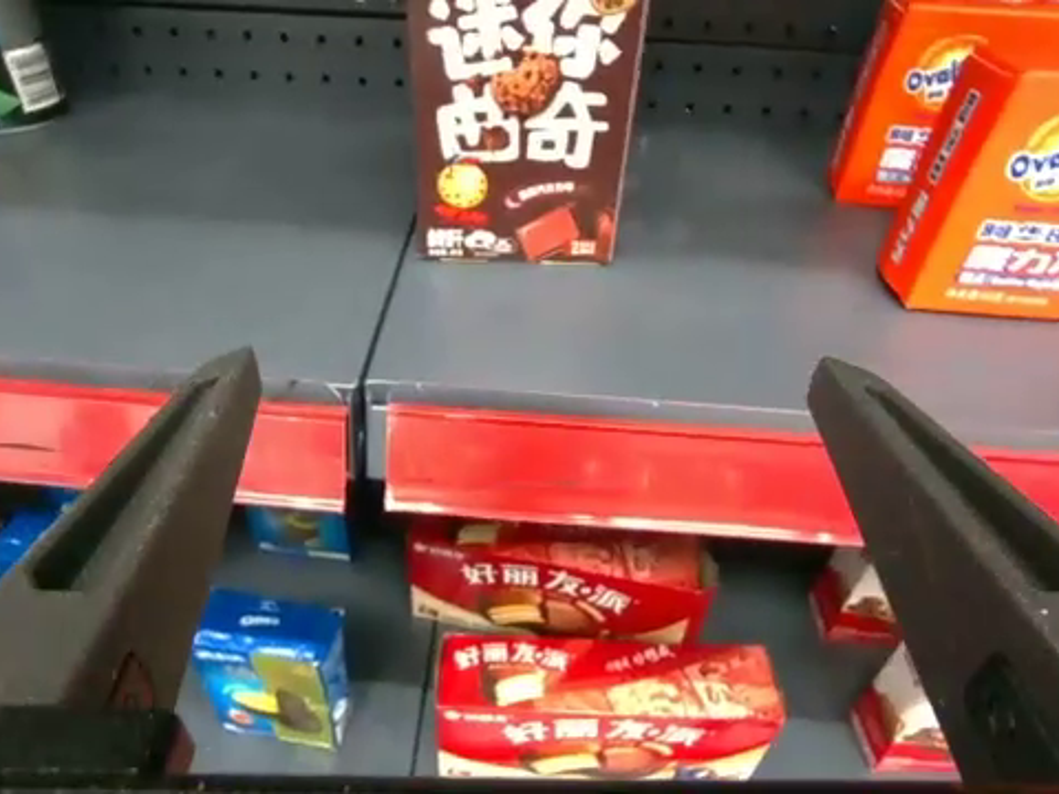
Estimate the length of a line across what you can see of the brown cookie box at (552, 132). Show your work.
Real span ~ 8.2 cm
Edges: (420, 132), (629, 132)
Apparent span = 629 - 420 = 209 px
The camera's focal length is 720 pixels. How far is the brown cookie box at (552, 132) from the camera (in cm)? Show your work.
Depth = focal length * real span / apparent span = 720 * 8.2 / 209 = 28.2 cm
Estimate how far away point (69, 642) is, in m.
0.068
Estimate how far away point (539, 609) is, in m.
0.580
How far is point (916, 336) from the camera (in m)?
0.284
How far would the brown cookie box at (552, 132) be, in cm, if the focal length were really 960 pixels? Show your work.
Depth = focal length * real span / apparent span = 960 * 8.2 / 209 = 37.7 cm
